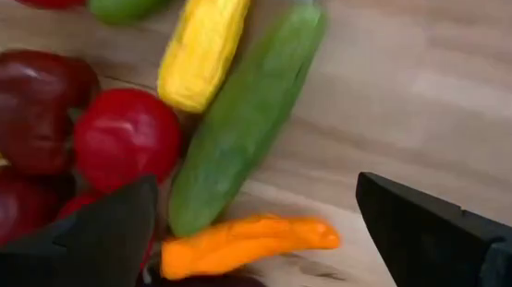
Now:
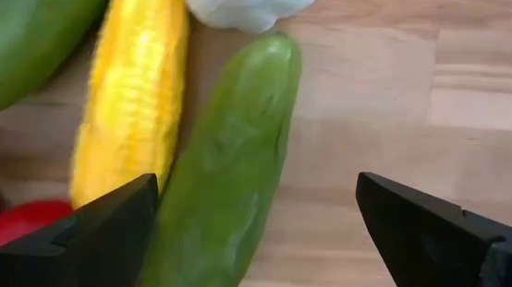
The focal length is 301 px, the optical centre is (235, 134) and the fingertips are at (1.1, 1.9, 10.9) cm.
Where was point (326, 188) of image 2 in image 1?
[325, 125]
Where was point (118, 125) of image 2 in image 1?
[197, 44]
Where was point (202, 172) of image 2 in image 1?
[245, 86]
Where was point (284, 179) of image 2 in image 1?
[296, 112]
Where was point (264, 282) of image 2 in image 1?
[264, 185]
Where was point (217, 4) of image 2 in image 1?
out of view
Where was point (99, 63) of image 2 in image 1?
[192, 1]
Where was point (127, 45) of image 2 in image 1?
out of view
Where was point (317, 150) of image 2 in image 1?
[324, 95]
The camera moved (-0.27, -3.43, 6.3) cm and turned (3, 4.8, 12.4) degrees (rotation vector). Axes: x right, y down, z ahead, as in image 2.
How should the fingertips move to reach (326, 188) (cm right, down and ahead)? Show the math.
In image 1: (325, 125)
Lens distortion: small
Without the rotation = (325, 125) rotated by (-3, -4.8, -12.4) degrees = (296, 125)
Parallax in y = 125 - 188 = -63 px
Pixels from centre = 125 - 134 = -9 px
Depth = (focal length × move down - pixels from centre × move ahead) / parallax = (301 × (-3.43) - (-9) × 6.3) / (-63) = (-1032.43 - (-56.7)) / (-63) = -975.73 / (-63) = 15.5 cm
Right of the camera = (x - centre x) × depth / focal length = (326 - 235) × 15.5 / 301 = 4.7 cm
Down from the camera = (y - centre y) × depth / focal length = (188 - 134) × 15.5 / 301 = 2.8 cm
From the fingertips = (right, down, depth) - fingertips = (4.7, 2.8, 15.5) - (1.1, 1.9, 10.9) = (3.6, 0.9, 4.6) cm
Would closing now pinch that exact spot? no
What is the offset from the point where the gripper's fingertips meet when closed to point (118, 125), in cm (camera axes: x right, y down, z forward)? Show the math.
In image 1: (197, 44)
Lens distortion: small
Without the rotation = (197, 44) rotated by (-3, -4.8, -12.4) degrees = (155, 72)
Parallax in y = 72 - 125 = -53 px
Pixels from centre = 72 - 134 = -62 px
Depth = (focal length × move down - pixels from centre × move ahead) / parallax = (301 × (-3.43) - (-62) × 6.3) / (-53) = (-1032.43 - (-390.6)) / (-53) = -641.83 / (-53) = 12.1 cm
Right of the camera = (x - centre x) × depth / focal length = (118 - 235) × 12.1 / 301 = -4.7 cm
Down from the camera = (y - centre y) × depth / focal length = (125 - 134) × 12.1 / 301 = -0.4 cm
From the fingertips = (right, down, depth) - fingertips = (-4.7, -0.4, 12.1) - (1.1, 1.9, 10.9) = (-5.8, -2.3, 1.2) cm
Would closing now pinch that exact spot? no
